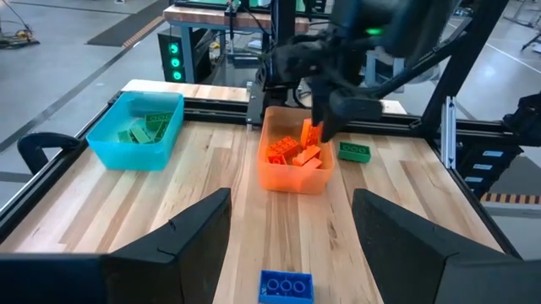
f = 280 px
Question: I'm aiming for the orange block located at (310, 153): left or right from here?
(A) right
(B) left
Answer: (A)

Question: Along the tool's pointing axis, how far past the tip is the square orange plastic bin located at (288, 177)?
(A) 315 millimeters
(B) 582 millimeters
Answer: (A)

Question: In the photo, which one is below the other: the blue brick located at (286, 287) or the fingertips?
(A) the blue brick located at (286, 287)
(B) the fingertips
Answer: (A)

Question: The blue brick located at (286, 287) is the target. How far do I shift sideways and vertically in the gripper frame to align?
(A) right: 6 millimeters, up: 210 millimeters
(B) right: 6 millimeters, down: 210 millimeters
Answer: (B)

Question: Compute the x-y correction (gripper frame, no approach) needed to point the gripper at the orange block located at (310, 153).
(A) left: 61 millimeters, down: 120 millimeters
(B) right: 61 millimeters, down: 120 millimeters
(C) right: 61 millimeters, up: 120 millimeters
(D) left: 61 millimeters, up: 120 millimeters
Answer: (B)

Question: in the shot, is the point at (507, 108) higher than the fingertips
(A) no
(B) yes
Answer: (B)

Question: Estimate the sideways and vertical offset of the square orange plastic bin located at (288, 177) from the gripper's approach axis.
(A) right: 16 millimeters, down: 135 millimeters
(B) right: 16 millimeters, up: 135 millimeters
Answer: (A)

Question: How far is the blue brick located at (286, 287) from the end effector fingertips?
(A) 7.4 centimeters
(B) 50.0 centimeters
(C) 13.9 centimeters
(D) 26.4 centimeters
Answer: (D)

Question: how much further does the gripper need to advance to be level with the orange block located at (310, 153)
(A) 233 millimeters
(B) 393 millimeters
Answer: (B)

